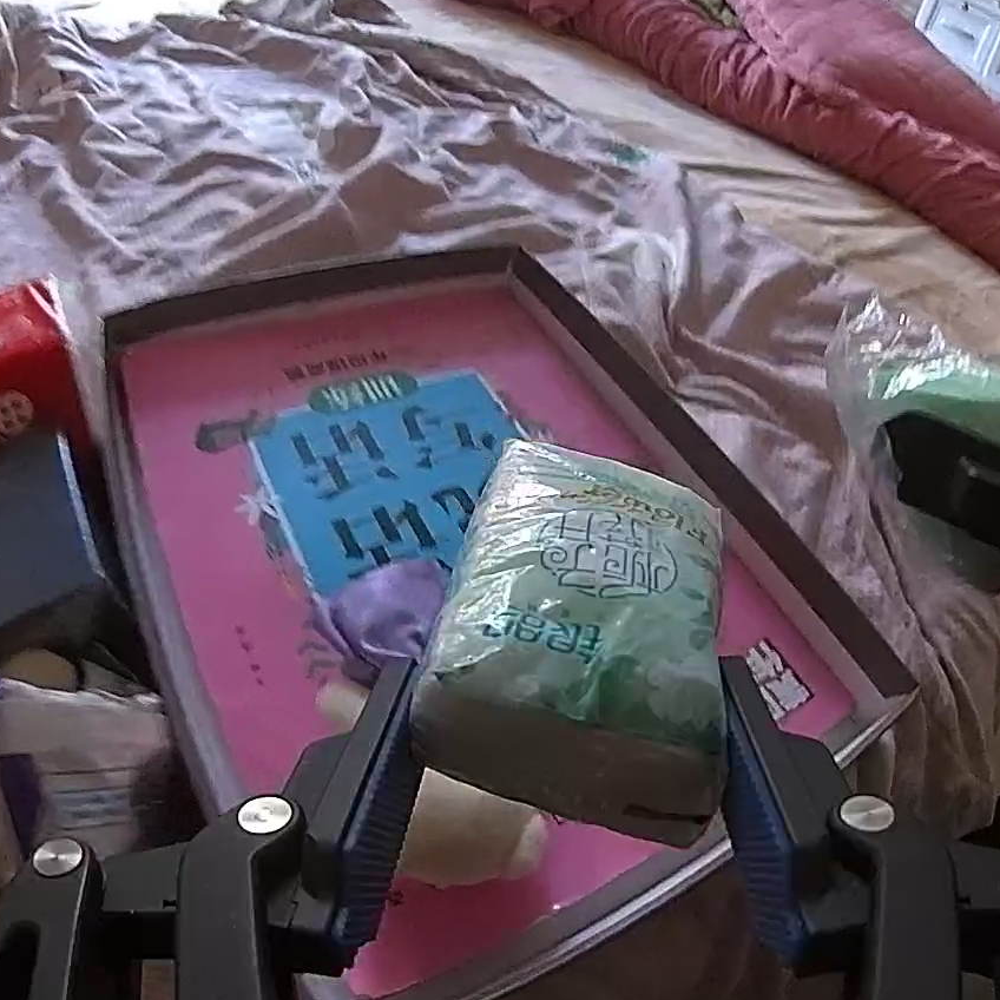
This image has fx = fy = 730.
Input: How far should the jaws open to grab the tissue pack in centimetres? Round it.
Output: roughly 4 centimetres
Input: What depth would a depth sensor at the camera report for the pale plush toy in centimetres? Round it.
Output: roughly 16 centimetres
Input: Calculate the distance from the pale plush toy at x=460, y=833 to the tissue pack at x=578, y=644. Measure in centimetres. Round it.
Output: roughly 9 centimetres
